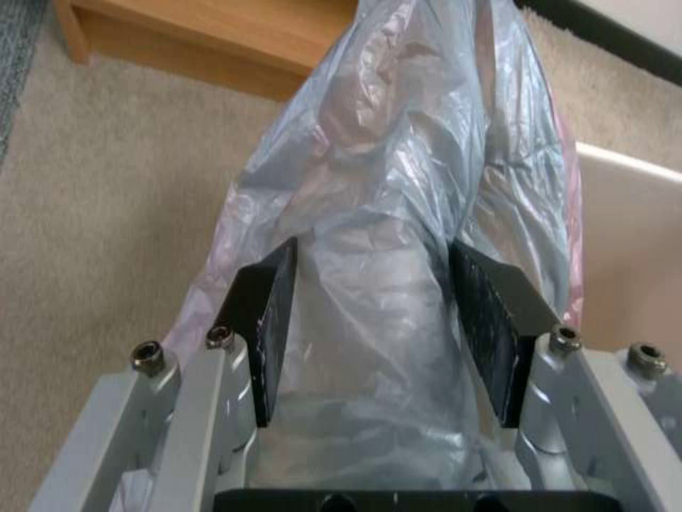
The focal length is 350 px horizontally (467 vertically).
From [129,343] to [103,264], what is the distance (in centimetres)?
6.1

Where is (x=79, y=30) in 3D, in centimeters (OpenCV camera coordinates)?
(-25.5, -16.3, 33.4)

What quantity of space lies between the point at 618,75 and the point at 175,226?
103.0 cm

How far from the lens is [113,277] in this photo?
0.32 metres

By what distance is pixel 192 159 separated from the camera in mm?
373

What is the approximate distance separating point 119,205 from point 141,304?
78mm

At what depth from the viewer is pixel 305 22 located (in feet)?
1.33

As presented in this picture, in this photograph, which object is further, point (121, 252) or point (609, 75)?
point (609, 75)

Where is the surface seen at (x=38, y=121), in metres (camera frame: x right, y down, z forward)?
(-0.289, -0.095, 0.327)

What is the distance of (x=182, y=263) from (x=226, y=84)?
6.74 inches

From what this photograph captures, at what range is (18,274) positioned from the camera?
0.950 feet

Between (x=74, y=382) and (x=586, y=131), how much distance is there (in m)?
0.89

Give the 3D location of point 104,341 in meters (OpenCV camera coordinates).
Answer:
(-0.207, 0.057, 0.300)

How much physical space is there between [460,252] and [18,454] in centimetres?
33.8

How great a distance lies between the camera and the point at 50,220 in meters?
0.31

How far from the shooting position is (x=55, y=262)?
30.2 cm

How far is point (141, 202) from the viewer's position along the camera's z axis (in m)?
0.34

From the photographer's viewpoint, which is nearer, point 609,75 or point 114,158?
point 114,158

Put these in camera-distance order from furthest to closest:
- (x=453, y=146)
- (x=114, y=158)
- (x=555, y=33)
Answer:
(x=555, y=33) > (x=114, y=158) > (x=453, y=146)

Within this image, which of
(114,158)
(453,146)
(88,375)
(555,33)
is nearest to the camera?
(453,146)

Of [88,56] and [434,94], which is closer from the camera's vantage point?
[434,94]

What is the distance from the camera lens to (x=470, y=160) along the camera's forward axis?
4.77 inches

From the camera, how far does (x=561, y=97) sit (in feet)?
2.35
